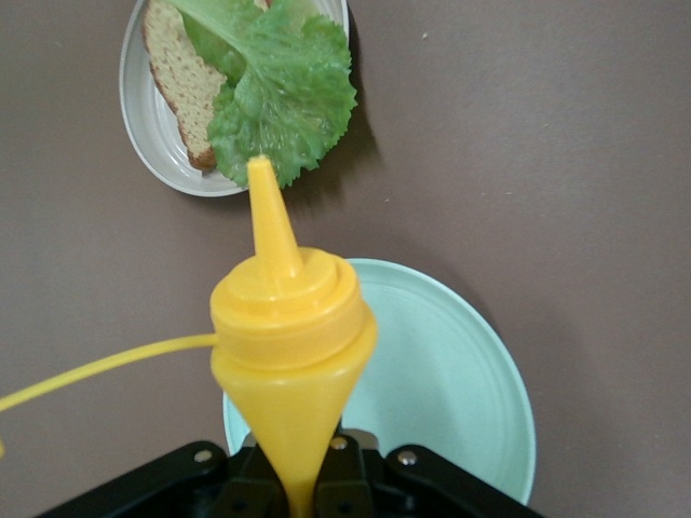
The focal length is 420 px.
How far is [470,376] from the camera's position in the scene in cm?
24.5

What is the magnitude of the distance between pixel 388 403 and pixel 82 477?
0.311m

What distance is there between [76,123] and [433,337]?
37.8 centimetres

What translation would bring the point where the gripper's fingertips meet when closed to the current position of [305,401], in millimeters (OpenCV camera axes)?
(1, -27, -68)

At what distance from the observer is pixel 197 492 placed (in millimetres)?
103

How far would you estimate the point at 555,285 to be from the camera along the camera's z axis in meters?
0.236

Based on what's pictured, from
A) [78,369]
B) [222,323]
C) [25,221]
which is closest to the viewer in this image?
[222,323]

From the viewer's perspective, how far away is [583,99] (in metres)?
0.232

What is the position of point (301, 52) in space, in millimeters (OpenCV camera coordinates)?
(-27, -123, 246)

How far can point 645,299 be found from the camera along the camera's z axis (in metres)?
0.220

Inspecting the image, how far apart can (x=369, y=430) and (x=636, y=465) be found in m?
0.148

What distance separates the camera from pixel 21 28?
1.373 feet

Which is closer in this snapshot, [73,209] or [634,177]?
[634,177]

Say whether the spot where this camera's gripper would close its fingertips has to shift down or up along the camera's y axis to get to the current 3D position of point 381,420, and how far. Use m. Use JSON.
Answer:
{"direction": "down", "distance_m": 0.042}

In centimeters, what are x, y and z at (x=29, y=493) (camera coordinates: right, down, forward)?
(-31.1, 22.8, 40.6)

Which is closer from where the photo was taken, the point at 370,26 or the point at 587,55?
the point at 587,55

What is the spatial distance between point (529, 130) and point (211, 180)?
0.218 metres

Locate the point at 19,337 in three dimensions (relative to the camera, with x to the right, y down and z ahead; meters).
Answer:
(-0.329, 0.077, 0.415)

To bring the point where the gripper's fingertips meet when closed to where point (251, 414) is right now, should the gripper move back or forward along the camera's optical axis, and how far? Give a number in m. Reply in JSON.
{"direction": "back", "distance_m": 0.066}

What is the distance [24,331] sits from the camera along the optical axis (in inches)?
16.23

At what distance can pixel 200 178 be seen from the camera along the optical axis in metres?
0.312

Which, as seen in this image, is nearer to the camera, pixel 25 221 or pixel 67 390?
pixel 67 390

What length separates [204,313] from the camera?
32.9 cm

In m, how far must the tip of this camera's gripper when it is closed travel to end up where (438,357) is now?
0.111

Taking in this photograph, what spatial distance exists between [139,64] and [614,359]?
0.395 metres

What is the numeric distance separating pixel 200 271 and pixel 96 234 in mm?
123

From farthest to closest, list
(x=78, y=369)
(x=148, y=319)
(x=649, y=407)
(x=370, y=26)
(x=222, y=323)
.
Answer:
1. (x=78, y=369)
2. (x=148, y=319)
3. (x=370, y=26)
4. (x=649, y=407)
5. (x=222, y=323)
